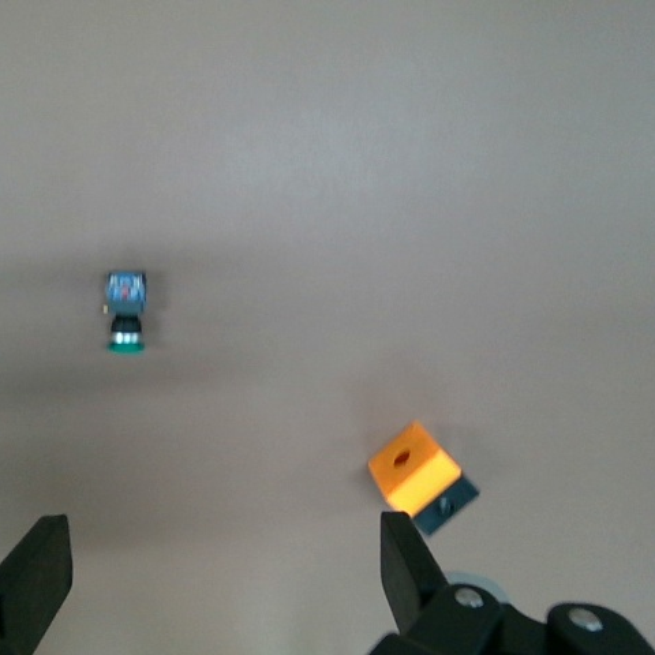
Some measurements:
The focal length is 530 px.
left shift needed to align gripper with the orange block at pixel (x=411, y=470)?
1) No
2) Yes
1
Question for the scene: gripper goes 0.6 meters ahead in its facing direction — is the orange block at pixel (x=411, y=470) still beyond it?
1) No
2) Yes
1
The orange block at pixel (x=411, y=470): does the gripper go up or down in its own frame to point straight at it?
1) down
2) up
1
